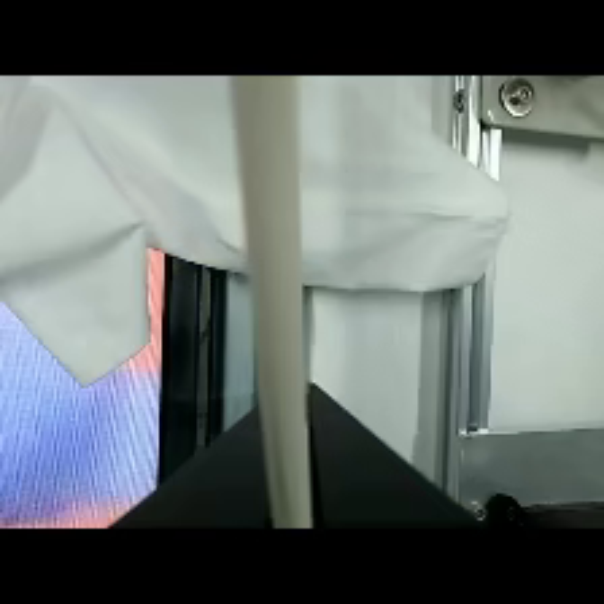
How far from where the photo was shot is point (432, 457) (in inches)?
13.28

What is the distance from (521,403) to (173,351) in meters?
0.190

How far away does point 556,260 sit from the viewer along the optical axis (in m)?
0.354

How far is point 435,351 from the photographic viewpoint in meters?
0.334

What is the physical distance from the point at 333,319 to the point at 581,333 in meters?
0.148

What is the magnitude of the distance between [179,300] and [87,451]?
0.078 metres

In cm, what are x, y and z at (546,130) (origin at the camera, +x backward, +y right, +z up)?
(-33.3, 13.6, 9.4)

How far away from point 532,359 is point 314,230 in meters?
0.149

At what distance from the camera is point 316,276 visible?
303mm

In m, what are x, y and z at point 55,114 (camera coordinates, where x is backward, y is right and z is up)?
(-0.273, -0.095, 0.083)

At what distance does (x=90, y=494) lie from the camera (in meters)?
0.287

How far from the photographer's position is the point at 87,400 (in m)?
0.286

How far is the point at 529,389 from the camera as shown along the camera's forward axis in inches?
13.87

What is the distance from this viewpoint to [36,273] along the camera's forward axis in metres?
0.270

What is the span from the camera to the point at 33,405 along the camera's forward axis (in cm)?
27.9

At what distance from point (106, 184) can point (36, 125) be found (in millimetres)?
37

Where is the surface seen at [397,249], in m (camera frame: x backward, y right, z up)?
(-0.296, 0.053, 0.029)

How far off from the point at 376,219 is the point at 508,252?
0.094m
